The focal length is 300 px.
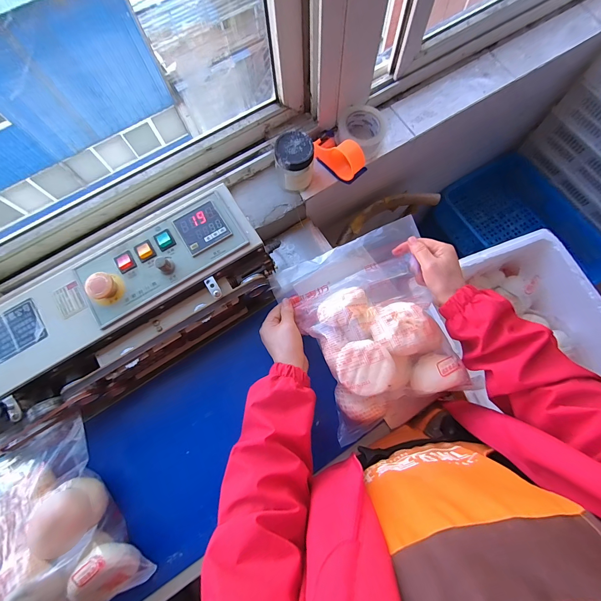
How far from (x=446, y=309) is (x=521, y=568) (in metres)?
0.303

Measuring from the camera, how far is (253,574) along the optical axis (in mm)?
281

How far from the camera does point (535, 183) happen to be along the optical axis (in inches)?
50.02

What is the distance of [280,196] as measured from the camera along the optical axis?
2.356 feet

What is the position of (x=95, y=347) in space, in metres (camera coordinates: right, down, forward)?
(-0.311, 0.071, 0.457)

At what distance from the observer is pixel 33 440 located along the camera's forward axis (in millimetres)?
487

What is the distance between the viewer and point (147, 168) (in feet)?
2.131

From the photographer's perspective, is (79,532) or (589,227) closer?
(79,532)

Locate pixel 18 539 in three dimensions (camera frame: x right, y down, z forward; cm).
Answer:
(-37.5, 31.9, 40.2)

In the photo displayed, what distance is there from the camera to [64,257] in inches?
25.67

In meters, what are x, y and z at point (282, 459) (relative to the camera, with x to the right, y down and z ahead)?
(-0.021, 0.189, 0.360)

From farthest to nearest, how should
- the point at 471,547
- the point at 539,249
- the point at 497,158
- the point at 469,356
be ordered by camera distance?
the point at 497,158, the point at 539,249, the point at 469,356, the point at 471,547

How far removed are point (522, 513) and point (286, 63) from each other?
773 millimetres

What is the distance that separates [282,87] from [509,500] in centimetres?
77.2

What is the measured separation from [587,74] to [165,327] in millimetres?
1463

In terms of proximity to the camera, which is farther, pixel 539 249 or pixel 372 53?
pixel 539 249

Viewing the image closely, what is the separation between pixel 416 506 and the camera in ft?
0.815

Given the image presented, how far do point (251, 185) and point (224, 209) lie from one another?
27.2 centimetres

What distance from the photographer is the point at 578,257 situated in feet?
4.069

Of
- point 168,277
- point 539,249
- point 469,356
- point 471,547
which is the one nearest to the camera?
point 471,547

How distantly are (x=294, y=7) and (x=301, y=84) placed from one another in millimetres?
146

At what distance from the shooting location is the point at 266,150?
71.8cm
